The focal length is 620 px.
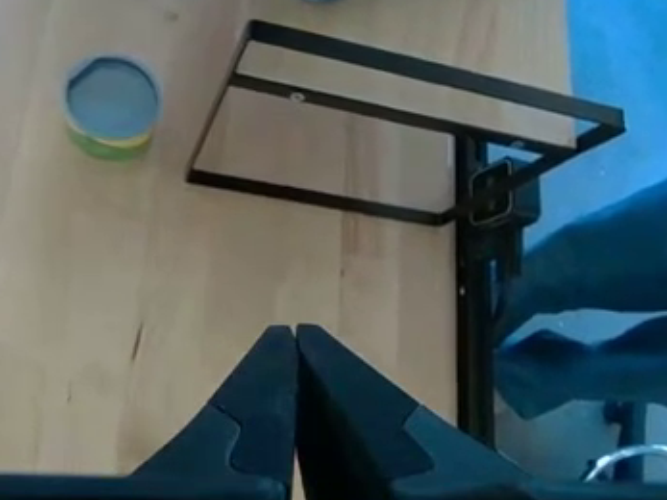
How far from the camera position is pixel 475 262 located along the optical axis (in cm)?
50.3

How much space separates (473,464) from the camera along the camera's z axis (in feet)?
0.209

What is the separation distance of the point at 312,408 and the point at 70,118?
1.174 feet

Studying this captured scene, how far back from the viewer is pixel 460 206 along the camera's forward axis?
1.634 feet

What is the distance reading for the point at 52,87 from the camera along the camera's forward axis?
41.7 centimetres

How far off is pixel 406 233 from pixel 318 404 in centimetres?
41.9

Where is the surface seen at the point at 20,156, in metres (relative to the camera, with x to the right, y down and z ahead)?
(-0.213, -0.064, 0.395)

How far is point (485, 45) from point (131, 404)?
0.994 feet

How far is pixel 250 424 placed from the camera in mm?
68

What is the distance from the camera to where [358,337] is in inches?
18.02

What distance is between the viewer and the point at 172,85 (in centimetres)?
45.3

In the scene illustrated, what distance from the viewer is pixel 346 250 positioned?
0.473 meters

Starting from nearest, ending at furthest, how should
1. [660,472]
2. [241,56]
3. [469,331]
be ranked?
1. [241,56]
2. [469,331]
3. [660,472]

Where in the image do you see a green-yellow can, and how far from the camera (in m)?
(112, 102), 0.400 m

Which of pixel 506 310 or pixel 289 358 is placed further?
pixel 506 310

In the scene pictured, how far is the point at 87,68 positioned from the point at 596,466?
1291mm

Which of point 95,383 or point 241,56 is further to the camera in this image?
point 95,383

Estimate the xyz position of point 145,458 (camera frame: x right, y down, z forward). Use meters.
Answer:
(-0.118, 0.131, 0.378)
